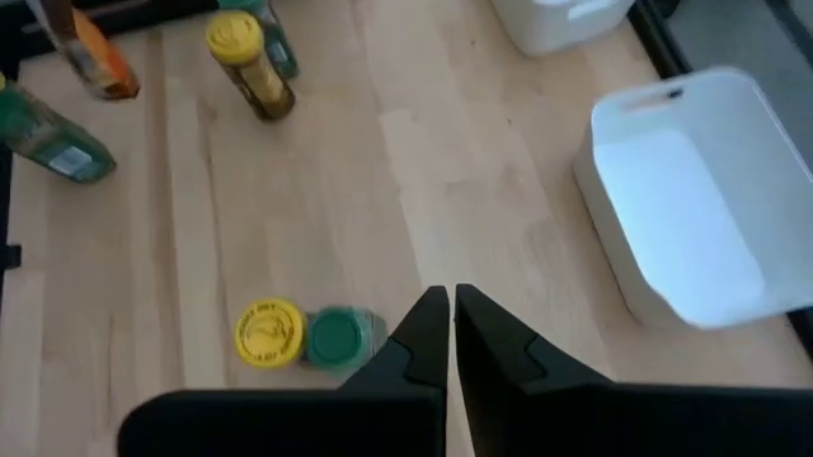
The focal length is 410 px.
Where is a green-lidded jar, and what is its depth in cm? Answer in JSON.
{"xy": [41, 135], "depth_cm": 37.6}
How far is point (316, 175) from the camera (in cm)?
43.1
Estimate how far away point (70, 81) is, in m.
0.495
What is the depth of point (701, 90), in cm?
35.3
